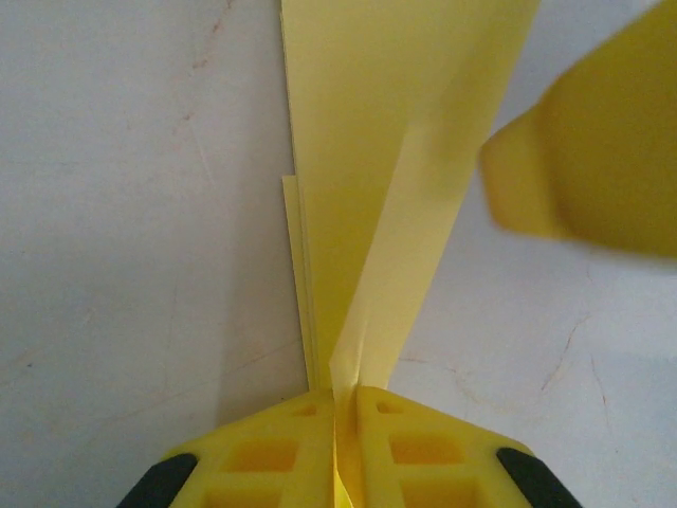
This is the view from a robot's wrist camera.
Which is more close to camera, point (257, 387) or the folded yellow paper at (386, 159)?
point (257, 387)
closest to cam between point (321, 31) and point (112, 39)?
point (112, 39)
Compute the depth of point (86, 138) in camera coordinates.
7.3 cm
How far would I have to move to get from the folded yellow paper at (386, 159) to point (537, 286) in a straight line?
7.7 cm
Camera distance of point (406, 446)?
7.1 cm
